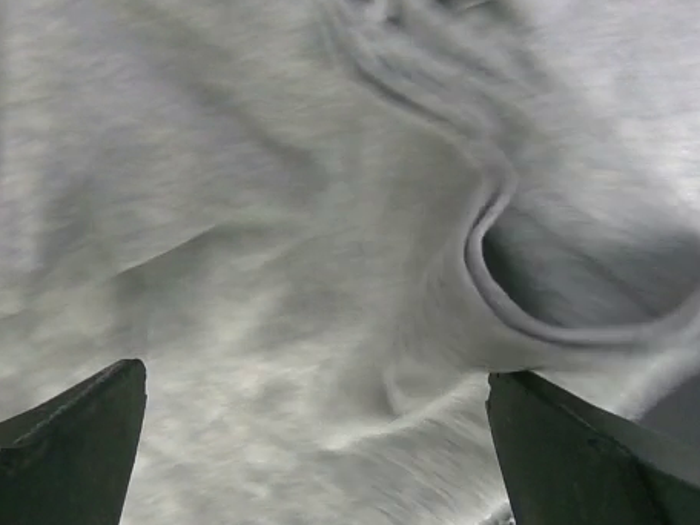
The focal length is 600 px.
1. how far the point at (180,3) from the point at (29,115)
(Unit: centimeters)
4.0 cm
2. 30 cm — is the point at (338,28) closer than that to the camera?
yes
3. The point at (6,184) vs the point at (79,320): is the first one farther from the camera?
no
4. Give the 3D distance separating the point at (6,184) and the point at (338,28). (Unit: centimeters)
8.0 cm
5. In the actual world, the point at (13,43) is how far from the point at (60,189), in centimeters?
2.9 cm
